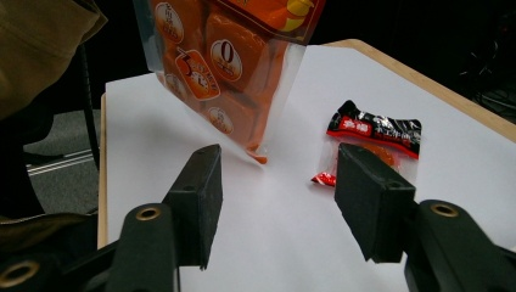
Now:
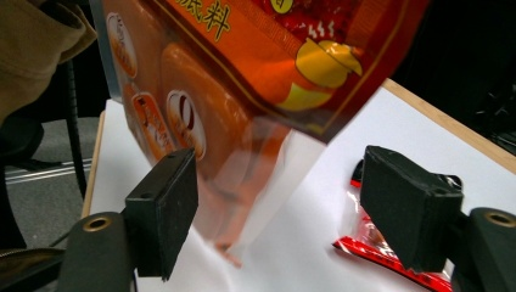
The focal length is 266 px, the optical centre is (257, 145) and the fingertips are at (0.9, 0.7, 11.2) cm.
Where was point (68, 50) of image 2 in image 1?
[87, 33]
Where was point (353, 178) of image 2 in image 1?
[329, 129]
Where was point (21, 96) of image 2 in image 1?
[52, 75]
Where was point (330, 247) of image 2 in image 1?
[310, 183]
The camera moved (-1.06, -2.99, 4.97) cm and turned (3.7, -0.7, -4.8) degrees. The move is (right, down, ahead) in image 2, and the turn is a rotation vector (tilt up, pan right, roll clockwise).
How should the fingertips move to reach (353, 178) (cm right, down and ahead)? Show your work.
Same point in image 1: (329, 129)
Lens distortion: small
Without the rotation = (329, 129) rotated by (-3.7, 0.7, 4.8) degrees = (333, 152)
Parallax in y = 152 - 178 = -26 px
Pixels from centre = 152 - 145 = 7 px
Depth = (focal length * move down - pixels from centre * move ahead) / parallax = (266 * (-2.99) - 7 * 4.97) / (-26) = (-795.34 - 34.79) / (-26) = -830.13 / (-26) = 31.9 cm
Right of the camera = (x - centre x) * depth / focal length = (353 - 257) * 31.9 / 266 = 11.5 cm
Down from the camera = (y - centre y) * depth / focal length = (178 - 145) * 31.9 / 266 = 4.0 cm
Offset = (right, down, depth) - fingertips = (11.5, 4.0, 31.9) - (0.9, 0.7, 11.2) = (10.6, 3.3, 20.7) cm
Would closing now pinch that exact spot? no
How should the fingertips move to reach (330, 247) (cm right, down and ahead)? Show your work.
Same point in image 1: (310, 183)
Lens distortion: small
Without the rotation = (310, 183) rotated by (-3.7, 0.7, 4.8) degrees = (310, 205)
Parallax in y = 205 - 247 = -42 px
Pixels from centre = 205 - 145 = 60 px
Depth = (focal length * move down - pixels from centre * move ahead) / parallax = (266 * (-2.99) - 60 * 4.97) / (-42) = (-795.34 - 298.2) / (-42) = -1093.54 / (-42) = 26.0 cm
Right of the camera = (x - centre x) * depth / focal length = (330 - 257) * 26.0 / 266 = 7.1 cm
Down from the camera = (y - centre y) * depth / focal length = (247 - 145) * 26.0 / 266 = 10.0 cm
Offset = (right, down, depth) - fingertips = (7.1, 10.0, 26.0) - (0.9, 0.7, 11.2) = (6.2, 9.3, 14.8) cm
Would closing now pinch that exact spot? no
